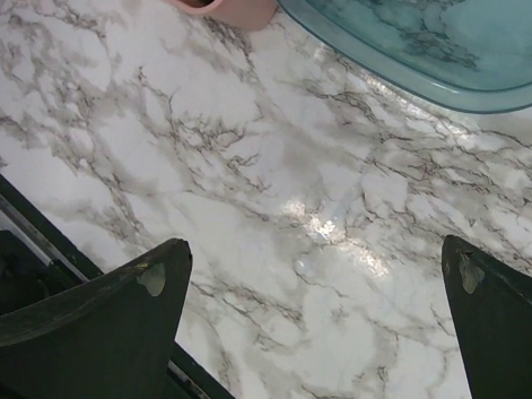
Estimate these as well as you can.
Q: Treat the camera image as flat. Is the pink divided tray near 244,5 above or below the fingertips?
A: above
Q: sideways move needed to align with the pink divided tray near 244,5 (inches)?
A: left by 2.5 inches
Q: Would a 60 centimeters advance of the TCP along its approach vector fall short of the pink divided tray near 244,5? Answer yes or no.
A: no
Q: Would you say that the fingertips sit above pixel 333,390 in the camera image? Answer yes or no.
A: yes
